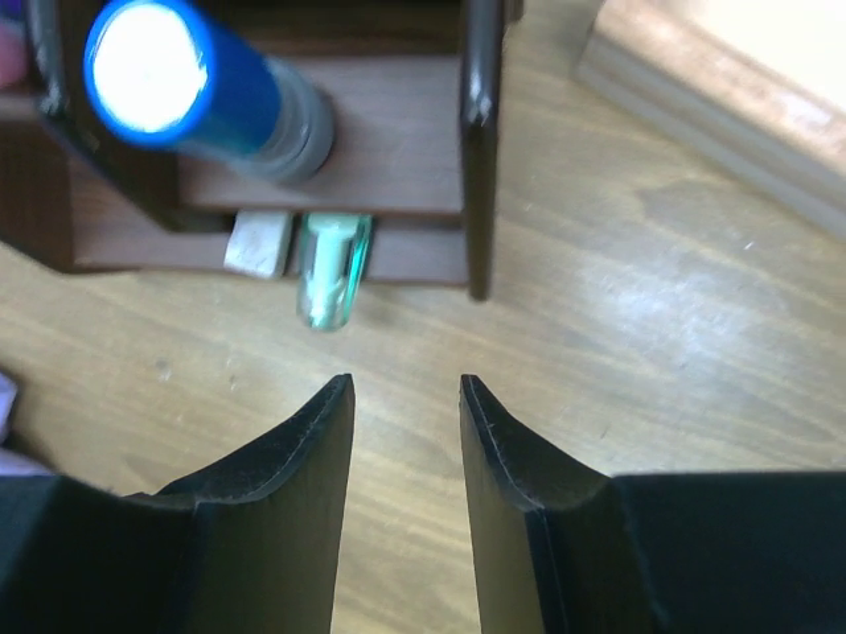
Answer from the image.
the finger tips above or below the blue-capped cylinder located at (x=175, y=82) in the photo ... Below
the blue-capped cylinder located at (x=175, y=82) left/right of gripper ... Left
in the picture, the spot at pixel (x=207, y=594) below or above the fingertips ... Below
